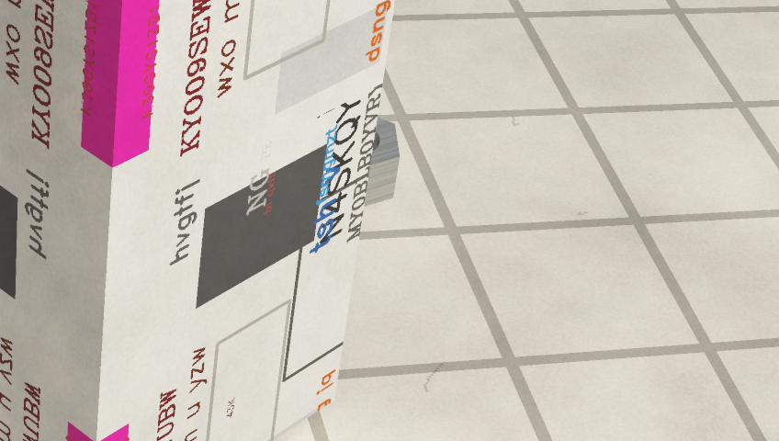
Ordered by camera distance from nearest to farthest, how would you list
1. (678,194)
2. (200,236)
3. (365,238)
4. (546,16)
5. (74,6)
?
(74,6), (200,236), (365,238), (678,194), (546,16)

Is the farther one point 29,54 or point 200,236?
point 200,236

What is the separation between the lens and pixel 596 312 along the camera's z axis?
504 millimetres

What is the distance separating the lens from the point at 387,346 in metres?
0.484

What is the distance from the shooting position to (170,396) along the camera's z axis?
0.409m

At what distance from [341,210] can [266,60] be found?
0.057 metres

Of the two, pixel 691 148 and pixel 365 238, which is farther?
pixel 691 148

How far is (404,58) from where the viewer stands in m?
0.587

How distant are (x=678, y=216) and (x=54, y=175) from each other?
221 mm

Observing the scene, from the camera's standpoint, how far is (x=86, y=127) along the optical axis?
35.7 cm

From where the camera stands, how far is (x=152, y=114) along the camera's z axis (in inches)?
14.10

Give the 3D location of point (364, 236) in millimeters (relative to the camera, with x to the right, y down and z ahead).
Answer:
(-6, 4, 517)

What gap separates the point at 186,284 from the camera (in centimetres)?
39.3

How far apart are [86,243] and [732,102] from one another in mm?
272

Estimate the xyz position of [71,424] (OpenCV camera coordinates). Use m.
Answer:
(-0.063, 0.040, 0.400)

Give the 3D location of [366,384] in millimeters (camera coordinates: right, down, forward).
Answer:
(-5, 38, 472)

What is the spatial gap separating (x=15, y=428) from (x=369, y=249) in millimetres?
126

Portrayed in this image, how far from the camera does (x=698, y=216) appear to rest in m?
0.543

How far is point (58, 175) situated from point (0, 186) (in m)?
0.019

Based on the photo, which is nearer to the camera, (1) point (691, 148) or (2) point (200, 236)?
(2) point (200, 236)

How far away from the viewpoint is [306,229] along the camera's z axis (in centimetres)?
41.8

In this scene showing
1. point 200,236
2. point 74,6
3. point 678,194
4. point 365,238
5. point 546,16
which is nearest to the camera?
point 74,6

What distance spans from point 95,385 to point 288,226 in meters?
0.053
